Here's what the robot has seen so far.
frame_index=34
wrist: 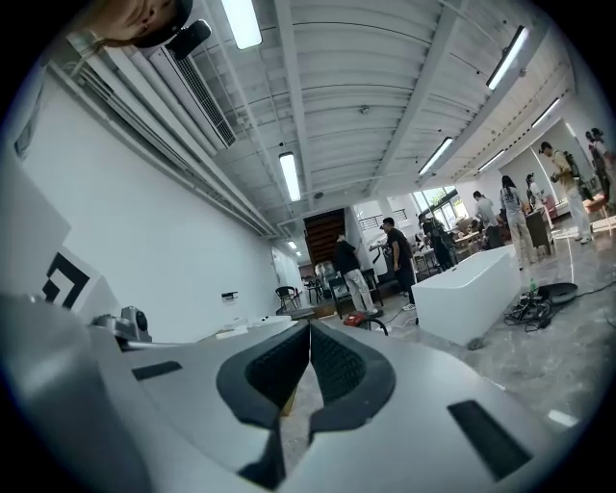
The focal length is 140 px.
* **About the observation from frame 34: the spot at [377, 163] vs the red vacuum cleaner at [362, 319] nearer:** the red vacuum cleaner at [362, 319]
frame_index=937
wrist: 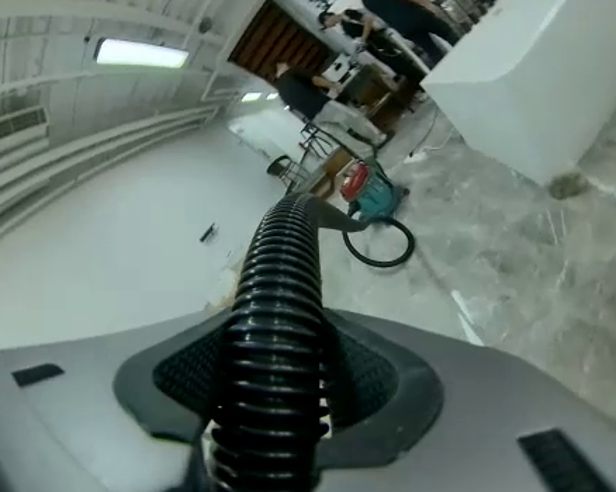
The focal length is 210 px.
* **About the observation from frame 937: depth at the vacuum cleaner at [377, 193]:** 5 feet
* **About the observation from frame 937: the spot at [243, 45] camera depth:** 8 feet
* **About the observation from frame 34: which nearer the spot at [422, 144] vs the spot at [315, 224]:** the spot at [422, 144]
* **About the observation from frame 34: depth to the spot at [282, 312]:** 12 feet
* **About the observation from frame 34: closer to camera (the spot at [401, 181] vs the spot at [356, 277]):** the spot at [356, 277]
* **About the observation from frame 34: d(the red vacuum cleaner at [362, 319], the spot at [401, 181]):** 13 feet
